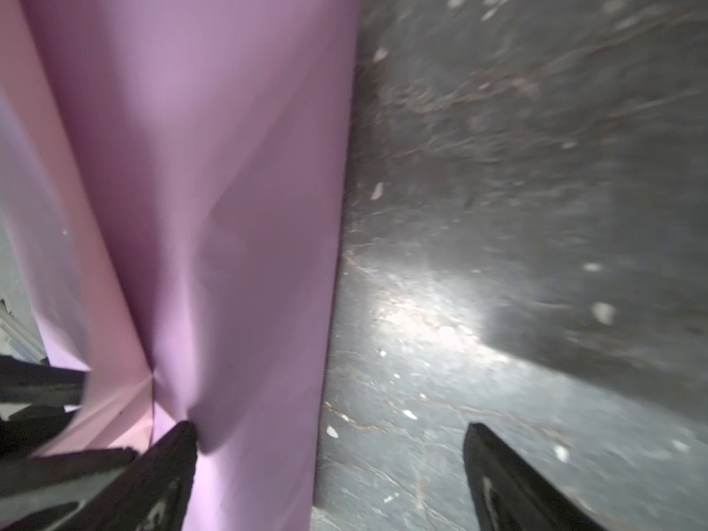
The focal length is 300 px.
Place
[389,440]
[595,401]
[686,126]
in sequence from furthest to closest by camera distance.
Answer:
[389,440] > [595,401] > [686,126]

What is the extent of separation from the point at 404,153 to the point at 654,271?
83 millimetres

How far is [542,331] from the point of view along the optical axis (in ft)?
0.365

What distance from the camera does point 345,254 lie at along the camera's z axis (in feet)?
0.453

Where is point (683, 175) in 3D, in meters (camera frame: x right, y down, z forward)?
(0.087, -0.022, 0.086)

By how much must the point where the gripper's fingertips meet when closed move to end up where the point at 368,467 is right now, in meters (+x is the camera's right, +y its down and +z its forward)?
(0.016, 0.058, 0.077)

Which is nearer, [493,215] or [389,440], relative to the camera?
[493,215]

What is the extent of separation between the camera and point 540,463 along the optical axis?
126 mm

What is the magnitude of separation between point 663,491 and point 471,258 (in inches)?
3.79

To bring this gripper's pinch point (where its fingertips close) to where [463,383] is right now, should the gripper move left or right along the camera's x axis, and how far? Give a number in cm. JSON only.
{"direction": "right", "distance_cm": 5.4}

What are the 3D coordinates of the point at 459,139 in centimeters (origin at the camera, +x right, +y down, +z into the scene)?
(3.6, -4.1, 10.6)

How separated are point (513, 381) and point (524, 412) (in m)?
0.013

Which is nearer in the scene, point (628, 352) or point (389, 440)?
point (628, 352)

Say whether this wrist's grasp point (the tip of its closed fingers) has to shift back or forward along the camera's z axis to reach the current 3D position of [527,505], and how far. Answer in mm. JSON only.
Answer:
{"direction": "back", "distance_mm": 21}

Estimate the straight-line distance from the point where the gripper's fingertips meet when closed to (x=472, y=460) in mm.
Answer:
46

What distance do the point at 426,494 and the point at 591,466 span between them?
0.077 metres

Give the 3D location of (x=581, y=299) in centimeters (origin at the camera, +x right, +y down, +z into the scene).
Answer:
(7.4, 1.1, 10.4)

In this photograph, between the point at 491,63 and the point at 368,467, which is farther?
the point at 368,467

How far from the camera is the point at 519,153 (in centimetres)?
10.0

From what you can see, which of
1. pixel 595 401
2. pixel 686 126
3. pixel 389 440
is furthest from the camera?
pixel 389 440

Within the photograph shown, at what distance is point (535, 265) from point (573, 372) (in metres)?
0.039

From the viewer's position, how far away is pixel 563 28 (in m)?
0.088

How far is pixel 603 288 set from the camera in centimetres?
10.0

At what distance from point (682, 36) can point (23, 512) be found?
19.6cm

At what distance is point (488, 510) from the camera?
0.089m

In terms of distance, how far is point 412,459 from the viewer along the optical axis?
155 mm

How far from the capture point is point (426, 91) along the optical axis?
0.106 m
